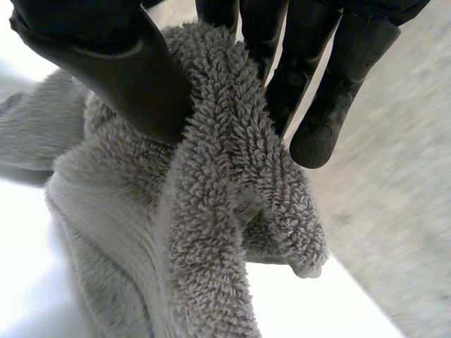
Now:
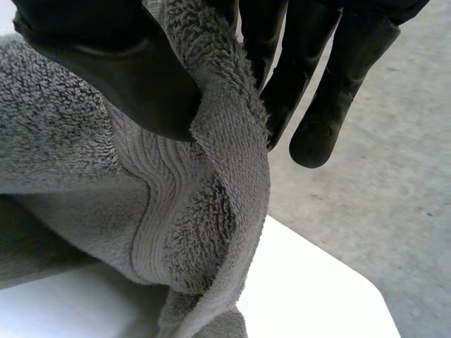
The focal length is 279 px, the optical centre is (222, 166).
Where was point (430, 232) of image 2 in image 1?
out of view
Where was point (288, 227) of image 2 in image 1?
[390, 320]
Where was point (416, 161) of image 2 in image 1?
out of view
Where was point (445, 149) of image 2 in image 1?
out of view
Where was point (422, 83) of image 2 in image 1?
out of view
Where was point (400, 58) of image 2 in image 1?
out of view
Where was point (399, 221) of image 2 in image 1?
out of view
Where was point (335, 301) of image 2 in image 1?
out of view
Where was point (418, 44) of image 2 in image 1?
out of view
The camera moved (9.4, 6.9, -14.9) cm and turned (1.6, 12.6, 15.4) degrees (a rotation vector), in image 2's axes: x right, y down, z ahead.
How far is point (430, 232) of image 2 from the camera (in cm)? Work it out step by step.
In image 1: out of view, so can't triangulate
Depth ≈ 62.8 cm
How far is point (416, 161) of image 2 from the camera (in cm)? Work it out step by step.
In image 1: out of view, so can't triangulate
Depth ≈ 62.1 cm
